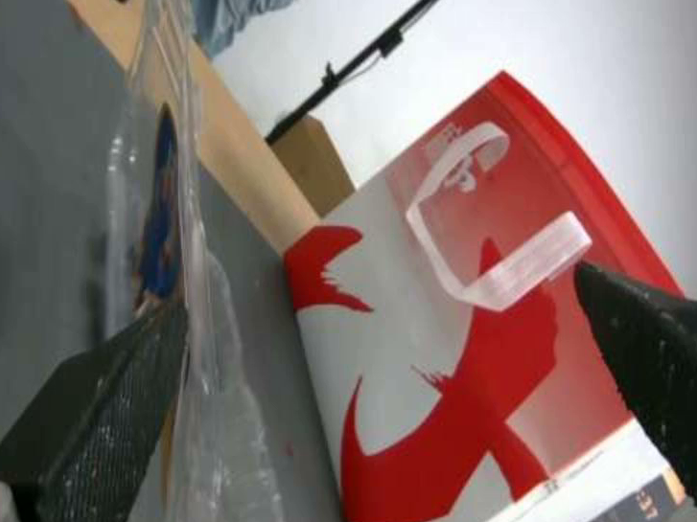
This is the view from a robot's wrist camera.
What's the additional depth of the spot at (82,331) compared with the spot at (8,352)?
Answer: 42 millimetres.
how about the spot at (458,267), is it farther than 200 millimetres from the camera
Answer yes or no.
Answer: Yes.
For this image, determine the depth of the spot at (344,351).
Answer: 441 millimetres.
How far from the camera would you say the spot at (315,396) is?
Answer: 455 millimetres.
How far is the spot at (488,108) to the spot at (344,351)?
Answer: 225 millimetres.
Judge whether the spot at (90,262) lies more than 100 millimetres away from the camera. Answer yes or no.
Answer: Yes.
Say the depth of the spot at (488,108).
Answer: 451 millimetres.
